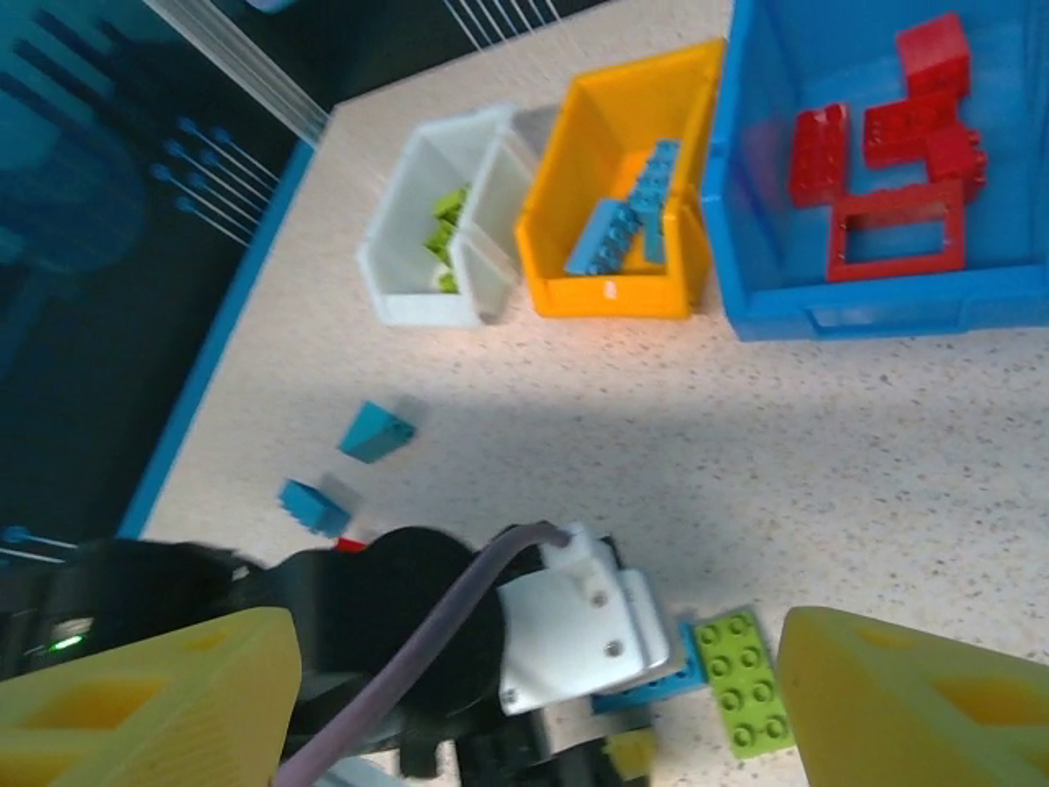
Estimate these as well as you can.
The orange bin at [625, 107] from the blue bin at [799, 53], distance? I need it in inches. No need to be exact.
5 in or so.
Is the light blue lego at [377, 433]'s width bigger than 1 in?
Yes.
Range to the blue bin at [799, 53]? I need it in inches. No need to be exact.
Its depth is about 17 in.
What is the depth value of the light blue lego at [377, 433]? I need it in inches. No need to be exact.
The light blue lego at [377, 433] sits about 20 in away.
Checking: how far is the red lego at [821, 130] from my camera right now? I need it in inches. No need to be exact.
It's about 16 in away.
